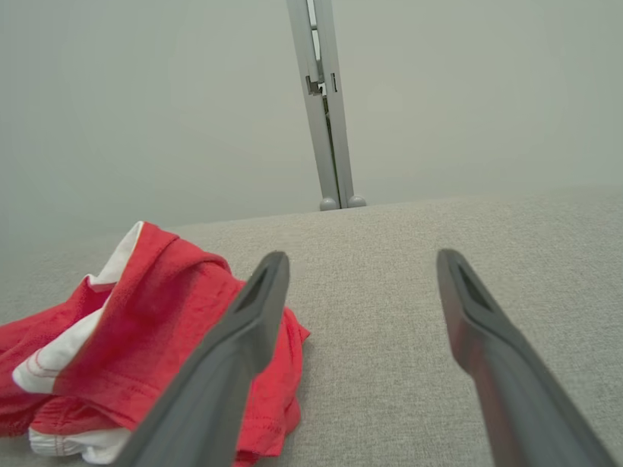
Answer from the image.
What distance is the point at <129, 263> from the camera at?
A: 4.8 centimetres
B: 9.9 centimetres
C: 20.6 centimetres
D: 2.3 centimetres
C: 20.6 centimetres
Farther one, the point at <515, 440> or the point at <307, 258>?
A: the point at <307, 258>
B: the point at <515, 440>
A: the point at <307, 258>
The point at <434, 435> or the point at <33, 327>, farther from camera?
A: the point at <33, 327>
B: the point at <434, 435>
A: the point at <33, 327>
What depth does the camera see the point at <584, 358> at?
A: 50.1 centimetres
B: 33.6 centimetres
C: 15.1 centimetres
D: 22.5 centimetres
D: 22.5 centimetres
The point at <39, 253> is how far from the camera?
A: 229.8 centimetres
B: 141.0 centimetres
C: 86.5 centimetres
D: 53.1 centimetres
D: 53.1 centimetres
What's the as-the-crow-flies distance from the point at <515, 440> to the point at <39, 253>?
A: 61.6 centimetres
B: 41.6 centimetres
A: 61.6 centimetres
